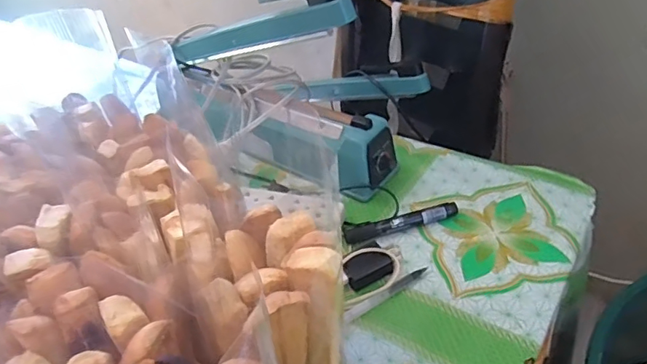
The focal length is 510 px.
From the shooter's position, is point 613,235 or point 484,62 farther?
point 613,235

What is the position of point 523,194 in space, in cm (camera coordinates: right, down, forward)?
(23.4, 1.5, 61.0)

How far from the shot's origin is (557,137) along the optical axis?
1200mm

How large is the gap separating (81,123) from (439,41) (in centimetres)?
58.9

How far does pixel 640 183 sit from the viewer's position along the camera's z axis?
3.712 ft

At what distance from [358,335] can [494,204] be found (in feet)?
0.771

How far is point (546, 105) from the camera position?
1.173 m

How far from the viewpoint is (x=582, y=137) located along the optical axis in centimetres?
117.3

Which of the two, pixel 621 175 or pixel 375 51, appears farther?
pixel 621 175

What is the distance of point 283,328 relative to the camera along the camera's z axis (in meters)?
0.352

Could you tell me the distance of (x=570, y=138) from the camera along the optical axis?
3.903 feet

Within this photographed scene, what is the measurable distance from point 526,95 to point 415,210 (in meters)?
0.711

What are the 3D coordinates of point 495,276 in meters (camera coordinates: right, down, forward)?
(0.174, 0.095, 0.527)

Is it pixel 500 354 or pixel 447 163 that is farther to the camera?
pixel 447 163

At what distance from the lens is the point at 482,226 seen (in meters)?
0.579

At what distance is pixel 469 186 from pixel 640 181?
2.304ft

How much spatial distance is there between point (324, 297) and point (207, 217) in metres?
0.132

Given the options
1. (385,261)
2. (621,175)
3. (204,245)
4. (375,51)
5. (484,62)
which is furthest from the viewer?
(621,175)

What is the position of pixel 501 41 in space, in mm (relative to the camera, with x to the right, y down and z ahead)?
(262, -208, 760)

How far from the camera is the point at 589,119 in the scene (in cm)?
114.5

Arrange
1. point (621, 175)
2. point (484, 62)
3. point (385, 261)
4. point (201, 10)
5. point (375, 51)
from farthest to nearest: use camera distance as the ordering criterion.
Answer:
1. point (201, 10)
2. point (621, 175)
3. point (375, 51)
4. point (484, 62)
5. point (385, 261)

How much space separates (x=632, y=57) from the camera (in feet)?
3.348

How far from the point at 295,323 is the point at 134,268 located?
5.64 inches
